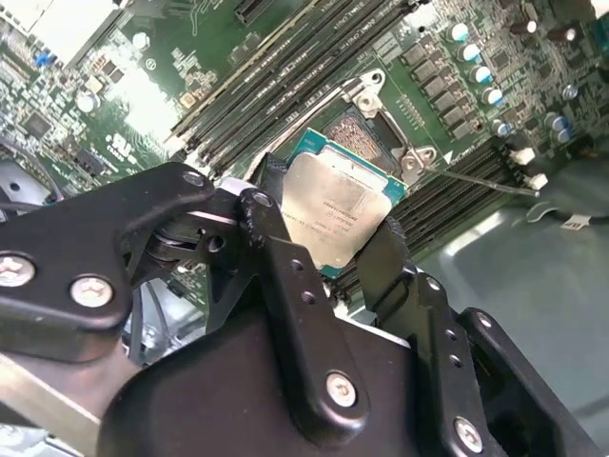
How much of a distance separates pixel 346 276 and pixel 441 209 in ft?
0.254

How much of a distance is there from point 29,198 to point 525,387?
0.945ft

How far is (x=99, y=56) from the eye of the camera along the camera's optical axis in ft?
0.645

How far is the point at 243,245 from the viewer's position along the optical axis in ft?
0.346

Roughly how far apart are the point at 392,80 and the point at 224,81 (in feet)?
0.303

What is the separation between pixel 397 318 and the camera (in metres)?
0.116

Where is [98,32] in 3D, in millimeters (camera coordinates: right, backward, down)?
(-103, -188, -97)

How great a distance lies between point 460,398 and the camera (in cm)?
7.6

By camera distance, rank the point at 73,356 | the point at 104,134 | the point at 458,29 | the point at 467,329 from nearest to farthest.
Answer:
1. the point at 73,356
2. the point at 467,329
3. the point at 458,29
4. the point at 104,134

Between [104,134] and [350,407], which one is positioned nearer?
[350,407]

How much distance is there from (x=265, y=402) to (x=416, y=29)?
0.655 ft

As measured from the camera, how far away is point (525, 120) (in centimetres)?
22.2

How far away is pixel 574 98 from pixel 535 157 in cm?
4.1

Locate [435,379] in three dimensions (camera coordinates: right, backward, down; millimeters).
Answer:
(28, -79, 32)

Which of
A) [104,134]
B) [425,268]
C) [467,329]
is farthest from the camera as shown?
[425,268]

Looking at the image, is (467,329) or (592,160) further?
(592,160)

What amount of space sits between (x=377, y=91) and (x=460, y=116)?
0.050 m

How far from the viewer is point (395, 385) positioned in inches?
3.16

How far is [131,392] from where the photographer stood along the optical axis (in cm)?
5.5

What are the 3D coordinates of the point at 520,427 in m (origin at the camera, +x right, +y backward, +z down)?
(0.054, -0.092, 0.050)

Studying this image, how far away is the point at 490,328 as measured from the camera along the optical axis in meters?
0.112

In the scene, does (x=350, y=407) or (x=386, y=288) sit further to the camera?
(x=386, y=288)

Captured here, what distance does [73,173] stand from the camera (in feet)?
0.740
